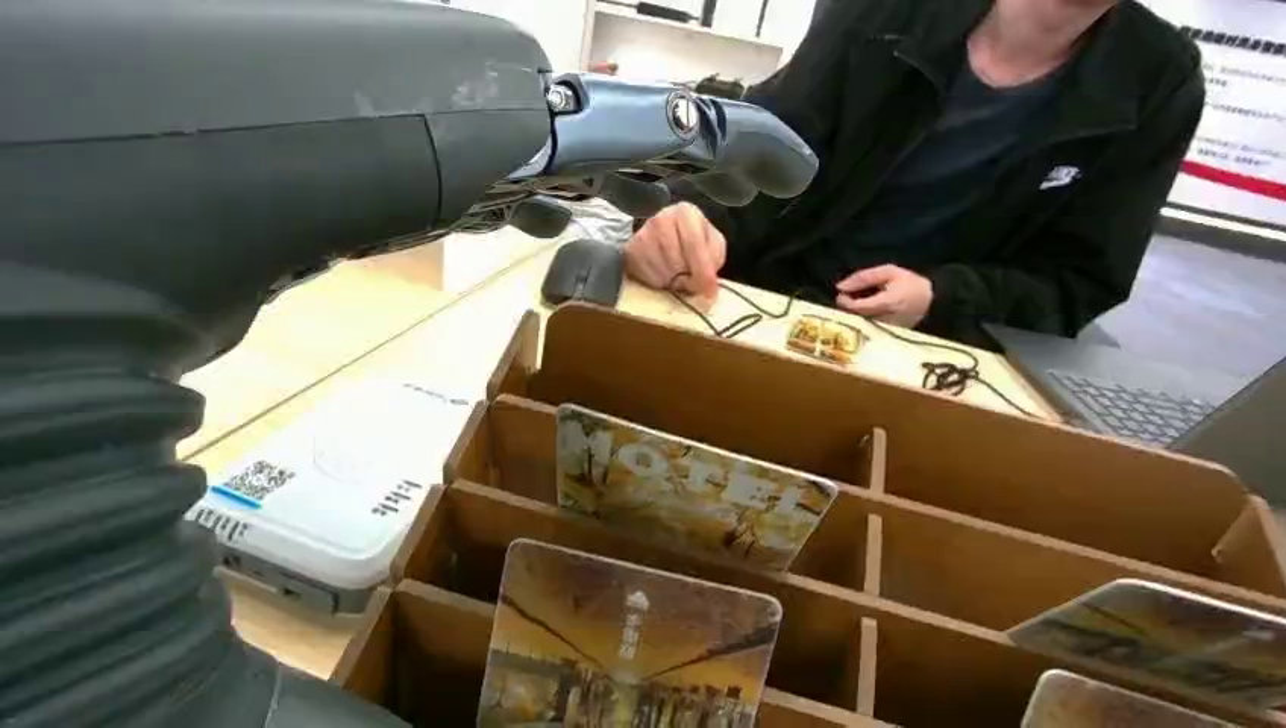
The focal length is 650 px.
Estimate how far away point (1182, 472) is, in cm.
16.5
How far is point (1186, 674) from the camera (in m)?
0.128
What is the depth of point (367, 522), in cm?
23.6
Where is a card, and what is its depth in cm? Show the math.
Position in the image: (684, 493)
Opposite edges: (558, 456), (811, 531)
Size in the image = √((811 − 558)² + (531 − 456)²) = 264 px
True size ≈ 5.5 cm
Distance from the camera = focal length × true size / size in the image = 650 × 5.5 / 264 = 13.5 cm
